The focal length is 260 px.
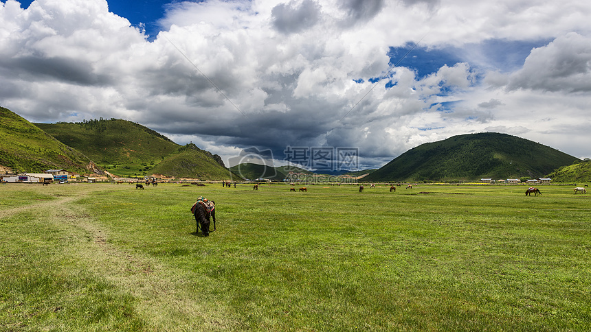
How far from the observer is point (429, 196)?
5019cm

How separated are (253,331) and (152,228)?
14012 mm

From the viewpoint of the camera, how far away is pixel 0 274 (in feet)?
28.0

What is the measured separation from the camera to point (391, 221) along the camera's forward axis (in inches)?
825

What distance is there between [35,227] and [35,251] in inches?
277

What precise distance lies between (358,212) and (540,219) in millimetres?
15075

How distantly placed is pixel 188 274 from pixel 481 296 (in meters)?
9.49

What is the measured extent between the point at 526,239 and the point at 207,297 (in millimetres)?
17146

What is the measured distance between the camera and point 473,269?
9883 millimetres

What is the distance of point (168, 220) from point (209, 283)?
1379cm

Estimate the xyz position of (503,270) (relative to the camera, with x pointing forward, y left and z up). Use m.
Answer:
(9.83, -7.94, -4.00)

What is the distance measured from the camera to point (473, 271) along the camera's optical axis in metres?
9.69

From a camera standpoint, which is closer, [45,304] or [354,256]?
[45,304]

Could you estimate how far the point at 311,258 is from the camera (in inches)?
438

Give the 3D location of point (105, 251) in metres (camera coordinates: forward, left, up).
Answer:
(11.78, 8.70, -3.92)

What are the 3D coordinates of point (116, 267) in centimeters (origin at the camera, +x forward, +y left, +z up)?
(964, 671, -382)

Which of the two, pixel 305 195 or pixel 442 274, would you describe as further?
pixel 305 195

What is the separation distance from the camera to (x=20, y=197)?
106 feet

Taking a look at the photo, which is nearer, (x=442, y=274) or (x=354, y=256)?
(x=442, y=274)

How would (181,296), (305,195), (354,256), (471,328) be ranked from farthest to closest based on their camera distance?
(305,195), (354,256), (181,296), (471,328)

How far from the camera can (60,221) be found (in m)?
18.7

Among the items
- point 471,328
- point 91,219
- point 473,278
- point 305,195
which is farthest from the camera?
point 305,195

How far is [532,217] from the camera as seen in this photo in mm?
23031
